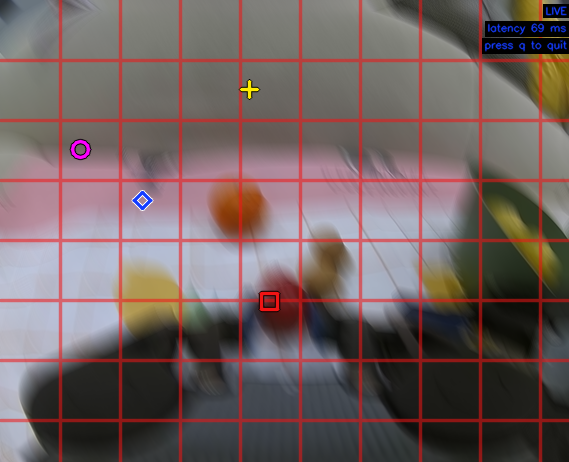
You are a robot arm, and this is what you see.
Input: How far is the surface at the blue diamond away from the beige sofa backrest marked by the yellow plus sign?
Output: around 18.9 centimetres
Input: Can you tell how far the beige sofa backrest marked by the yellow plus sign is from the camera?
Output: around 29.3 centimetres
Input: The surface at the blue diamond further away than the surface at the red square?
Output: yep
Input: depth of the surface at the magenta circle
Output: around 27.1 centimetres
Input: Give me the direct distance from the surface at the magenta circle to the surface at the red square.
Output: around 34.2 centimetres
